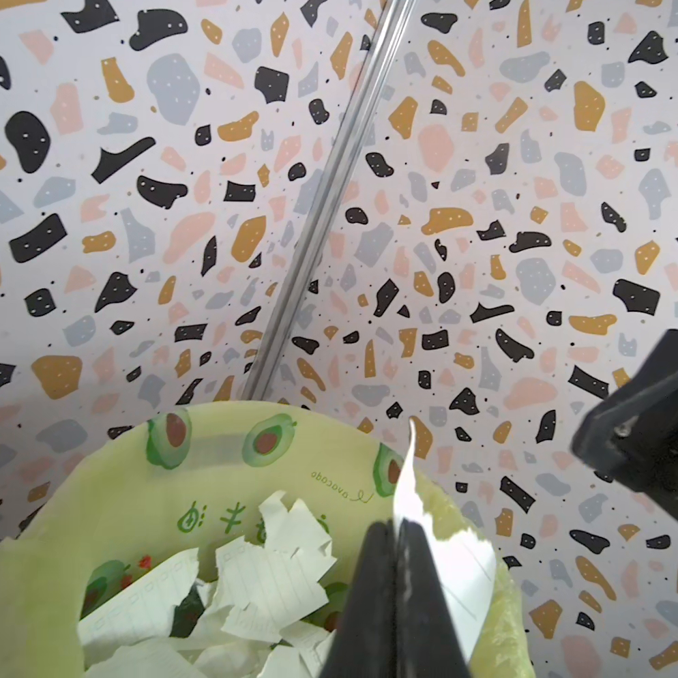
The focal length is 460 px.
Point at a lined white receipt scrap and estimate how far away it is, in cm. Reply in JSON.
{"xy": [132, 619], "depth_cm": 28.5}
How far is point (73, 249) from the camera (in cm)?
41.9
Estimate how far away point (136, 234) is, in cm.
46.7
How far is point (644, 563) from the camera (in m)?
0.592
